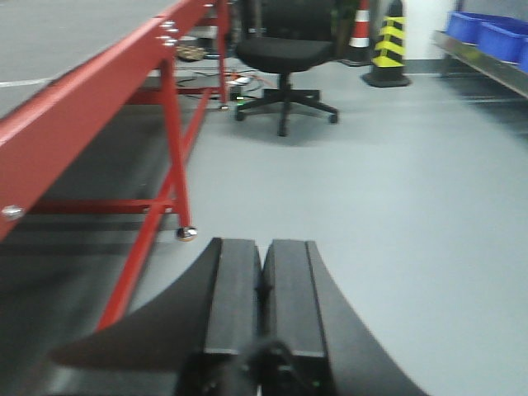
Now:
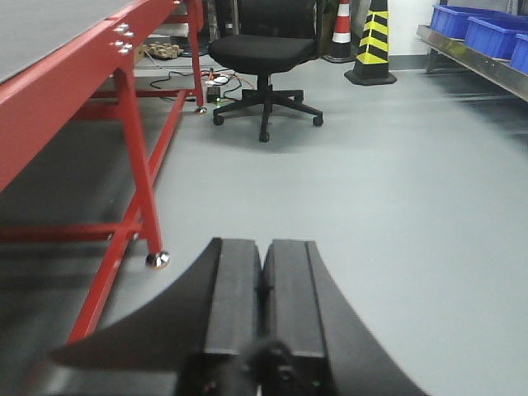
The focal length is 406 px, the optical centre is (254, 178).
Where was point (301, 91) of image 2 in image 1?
[319, 91]
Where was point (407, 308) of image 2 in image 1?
[411, 280]
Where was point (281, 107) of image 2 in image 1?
[300, 105]
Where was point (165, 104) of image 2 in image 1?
[190, 101]
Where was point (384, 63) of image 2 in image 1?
[399, 66]
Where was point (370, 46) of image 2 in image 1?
[385, 50]
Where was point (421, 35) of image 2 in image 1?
[437, 40]
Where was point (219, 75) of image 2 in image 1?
[240, 76]
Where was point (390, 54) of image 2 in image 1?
[405, 57]
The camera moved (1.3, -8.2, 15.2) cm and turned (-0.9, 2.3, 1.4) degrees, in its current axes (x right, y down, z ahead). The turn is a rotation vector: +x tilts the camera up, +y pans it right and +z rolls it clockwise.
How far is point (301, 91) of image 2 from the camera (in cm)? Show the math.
In image 1: (319, 91)
Lens distortion: small
Corrected for the turn = (319, 91) rotated by (0.9, -2.3, -1.4) degrees = (300, 83)
Disparity in y = 83 − 91 = -8 px, too small to triangulate
Depth by eye ≈ 256.7 cm
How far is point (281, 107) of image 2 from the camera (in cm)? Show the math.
In image 1: (300, 105)
Lens distortion: small
Corrected for the turn = (300, 105) rotated by (0.9, -2.3, -1.4) degrees = (282, 98)
Disparity in y = 98 − 107 = -9 px, too small to triangulate
Depth by eye ≈ 256.9 cm
